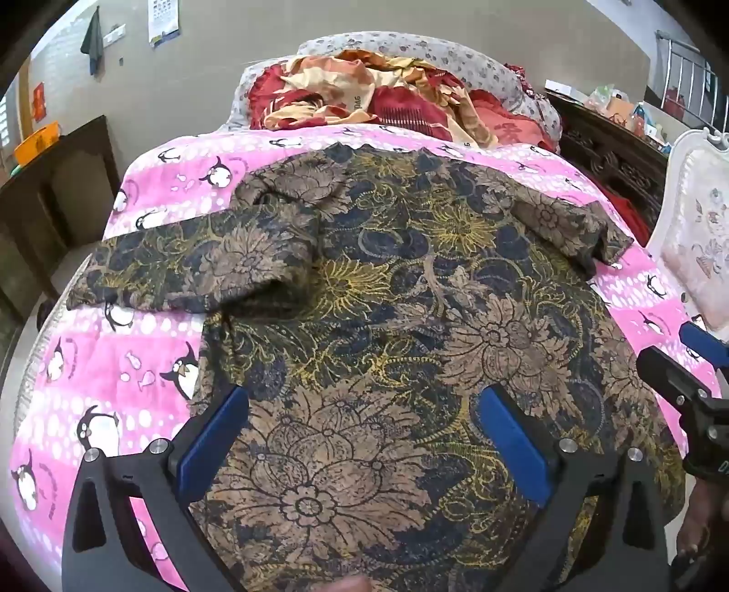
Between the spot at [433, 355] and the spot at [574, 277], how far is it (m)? About 0.239 meters
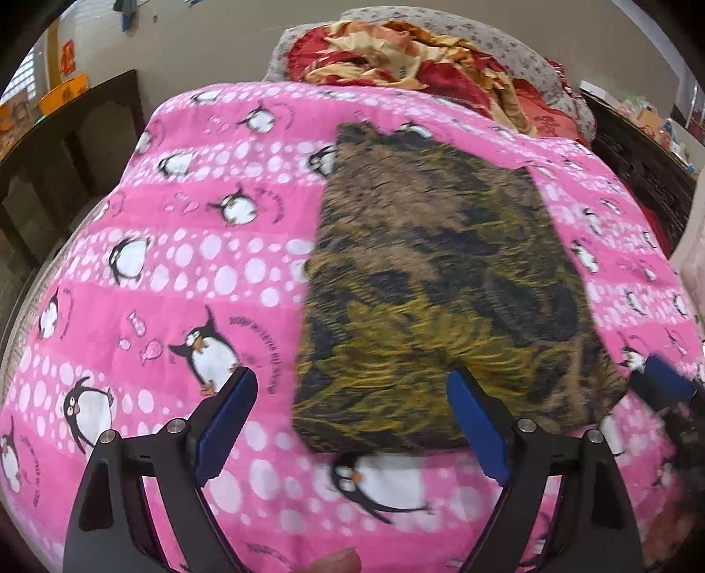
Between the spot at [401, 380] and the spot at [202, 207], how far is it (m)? About 0.219 meters
